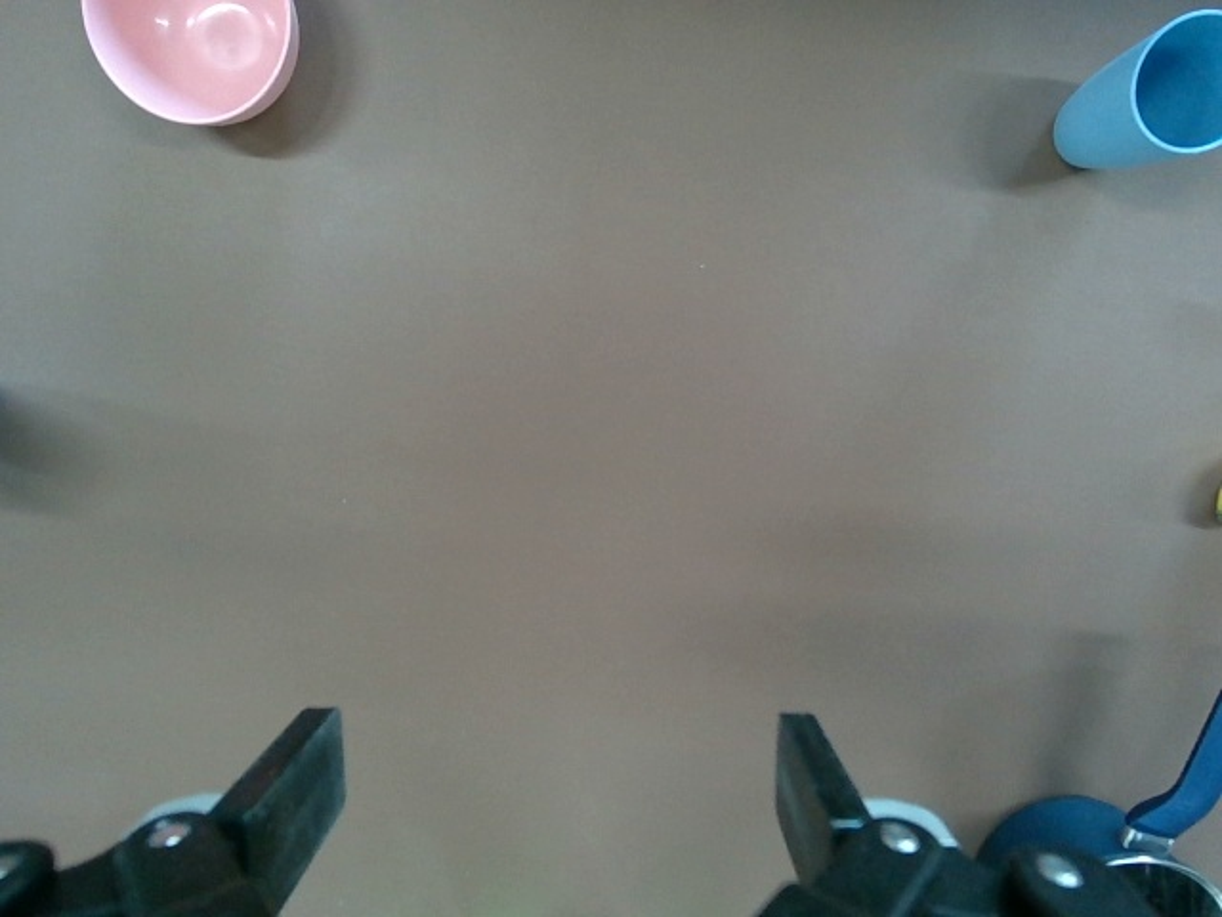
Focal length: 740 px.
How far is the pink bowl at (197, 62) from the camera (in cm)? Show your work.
True size ≈ 12.7 cm
Opposite edges: (100, 63), (294, 63)
Size in pixels = 294 − 100 = 194 px
Depth = focal length × true size / size in pixels = 740 × 12.7 / 194 = 48.4 cm
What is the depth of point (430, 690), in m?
0.624
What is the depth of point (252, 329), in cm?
56.8
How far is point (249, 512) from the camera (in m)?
0.596
